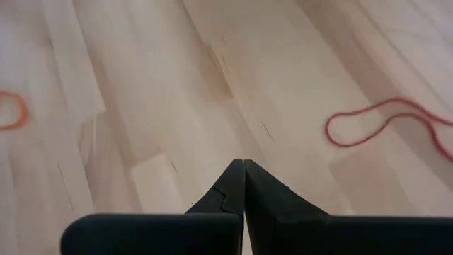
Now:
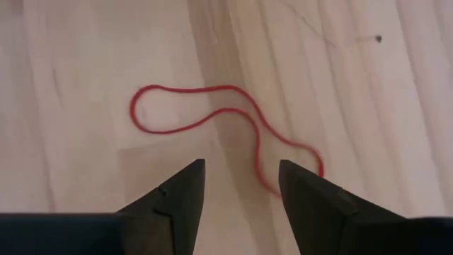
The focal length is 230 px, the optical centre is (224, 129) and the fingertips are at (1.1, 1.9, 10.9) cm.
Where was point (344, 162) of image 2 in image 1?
out of view
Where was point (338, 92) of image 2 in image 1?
out of view
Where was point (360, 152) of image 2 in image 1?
out of view
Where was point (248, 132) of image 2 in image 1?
[421, 127]
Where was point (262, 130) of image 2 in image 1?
[432, 122]
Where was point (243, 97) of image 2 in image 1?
[405, 104]
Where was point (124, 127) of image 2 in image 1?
[325, 148]
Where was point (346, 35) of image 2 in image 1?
out of view
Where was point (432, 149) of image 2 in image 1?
out of view
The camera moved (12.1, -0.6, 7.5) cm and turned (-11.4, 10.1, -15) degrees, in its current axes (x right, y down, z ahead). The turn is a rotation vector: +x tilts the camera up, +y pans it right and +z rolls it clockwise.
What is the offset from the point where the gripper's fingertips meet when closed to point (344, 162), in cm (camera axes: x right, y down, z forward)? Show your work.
Match in image 1: out of view, so can't triangulate
Depth ≈ 15.3 cm
Right of the camera = (x − centre x) × depth / focal length = (344 − 224) × 15.3 / 230 = 8.0 cm
Down from the camera = (y − centre y) × depth / focal length = (162 − 129) × 15.3 / 230 = 2.2 cm
Offset = (right, down, depth) − fingertips = (8.0, 2.2, 15.3) − (1.1, 1.9, 10.9) = (6.9, 0.3, 4.4) cm
Would closing now pinch that exact spot? no
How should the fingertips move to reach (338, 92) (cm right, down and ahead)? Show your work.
Match in image 1: out of view, so can't triangulate
Depth ≈ 15.6 cm
Right of the camera = (x − centre x) × depth / focal length = (338 − 224) × 15.6 / 230 = 7.7 cm
Down from the camera = (y − centre y) × depth / focal length = (92 − 129) × 15.6 / 230 = -2.5 cm
Offset = (right, down, depth) − fingertips = (7.7, -2.5, 15.6) − (1.1, 1.9, 10.9) = (6.6, -4.4, 4.7) cm
Would closing now pinch that exact spot? no
